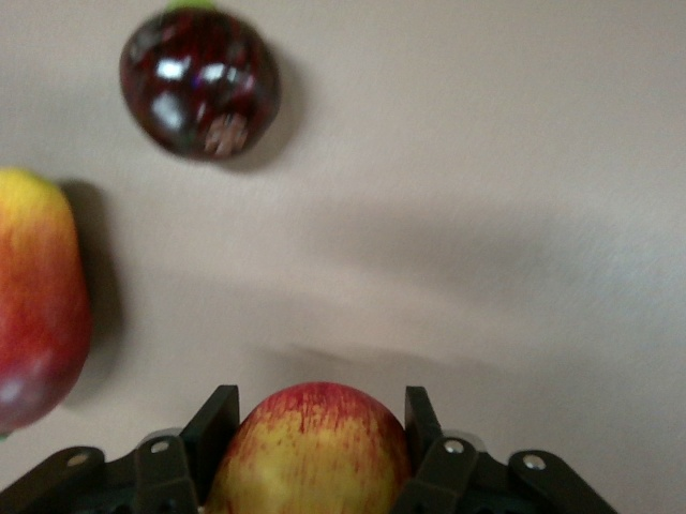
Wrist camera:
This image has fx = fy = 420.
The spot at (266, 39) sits nineteen centimetres from the camera.
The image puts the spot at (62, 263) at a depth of eighteen centimetres.
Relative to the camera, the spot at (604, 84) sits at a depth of eighteen centimetres.
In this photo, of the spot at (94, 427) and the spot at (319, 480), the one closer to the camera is the spot at (319, 480).
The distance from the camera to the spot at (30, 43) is twenty centimetres.
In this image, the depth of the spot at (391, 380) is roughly twenty-one centimetres.
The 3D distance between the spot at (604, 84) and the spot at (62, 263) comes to twenty-five centimetres.
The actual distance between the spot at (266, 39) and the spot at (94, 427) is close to twenty-two centimetres.
